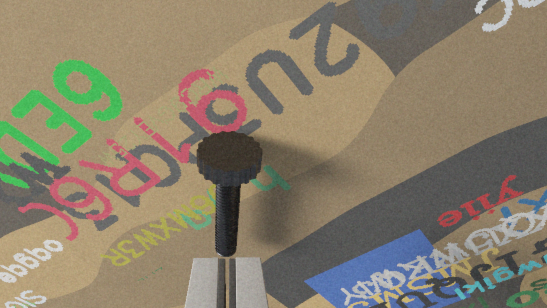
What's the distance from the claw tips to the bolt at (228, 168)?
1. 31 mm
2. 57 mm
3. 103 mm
1. 31 mm

